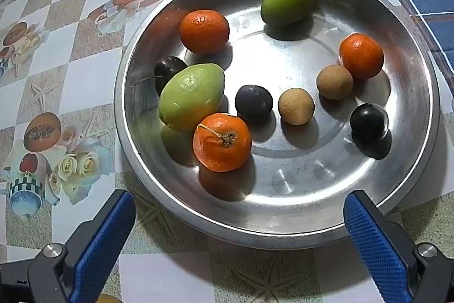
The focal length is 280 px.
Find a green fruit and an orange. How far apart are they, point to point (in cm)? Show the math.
Green fruit: pixel (192, 94), depth: about 18.0 cm
Orange: pixel (205, 29), depth: about 20.5 cm
Difference across the image: about 5.3 cm
Depth difference = 20.5 - 18.0 = 2.5 cm
Straight-line distance = sqrt(difference across the image^2 + depth difference^2) = sqrt(5.3^2 + 2.5^2) = 5.9 cm
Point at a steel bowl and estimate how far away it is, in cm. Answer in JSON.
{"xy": [285, 198], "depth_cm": 17.6}
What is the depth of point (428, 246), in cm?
6.6
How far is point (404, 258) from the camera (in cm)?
6.3
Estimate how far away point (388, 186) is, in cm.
14.8
